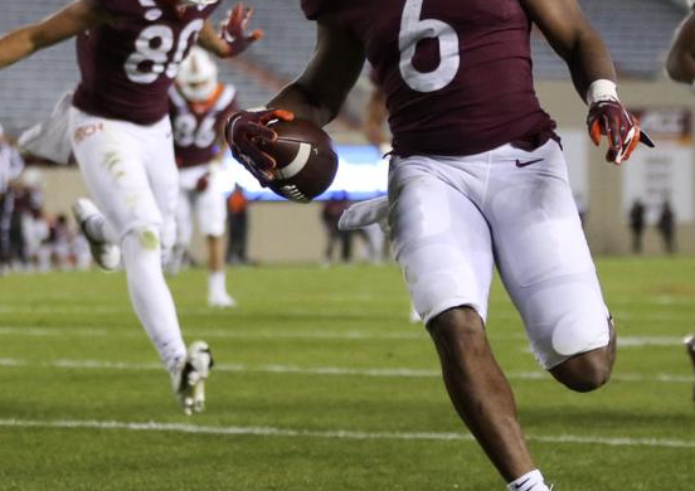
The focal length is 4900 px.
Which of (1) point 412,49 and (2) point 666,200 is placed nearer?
(1) point 412,49

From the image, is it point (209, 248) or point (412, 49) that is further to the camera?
point (209, 248)

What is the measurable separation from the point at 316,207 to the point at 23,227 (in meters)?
13.6

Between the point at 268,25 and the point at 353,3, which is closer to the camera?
the point at 353,3

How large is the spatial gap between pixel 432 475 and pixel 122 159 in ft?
14.9

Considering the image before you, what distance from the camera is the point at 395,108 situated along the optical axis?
1172 centimetres

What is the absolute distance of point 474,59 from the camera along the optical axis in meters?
11.4

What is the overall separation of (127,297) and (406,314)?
569cm

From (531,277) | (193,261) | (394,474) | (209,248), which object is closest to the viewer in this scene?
(531,277)

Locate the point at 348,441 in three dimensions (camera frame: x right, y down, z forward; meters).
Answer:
(0.00, 0.63, 15.82)

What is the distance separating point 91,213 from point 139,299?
1514 millimetres

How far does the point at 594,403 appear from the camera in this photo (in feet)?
61.4

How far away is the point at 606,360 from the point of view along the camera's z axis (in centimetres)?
1108

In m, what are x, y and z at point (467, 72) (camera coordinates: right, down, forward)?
(0.28, -0.40, 11.44)

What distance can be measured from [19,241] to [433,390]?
38.9 m

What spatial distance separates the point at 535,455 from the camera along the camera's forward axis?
1501 centimetres

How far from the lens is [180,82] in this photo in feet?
119

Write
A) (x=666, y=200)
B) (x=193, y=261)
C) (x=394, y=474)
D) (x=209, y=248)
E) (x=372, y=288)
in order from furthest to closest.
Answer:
(x=666, y=200), (x=193, y=261), (x=372, y=288), (x=209, y=248), (x=394, y=474)

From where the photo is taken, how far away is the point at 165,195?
18680 millimetres

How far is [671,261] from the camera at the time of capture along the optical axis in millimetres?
62771

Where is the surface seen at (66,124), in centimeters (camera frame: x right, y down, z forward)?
(-107, -46, 1857)

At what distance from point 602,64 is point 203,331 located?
17.8 m

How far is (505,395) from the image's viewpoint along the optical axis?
1121cm
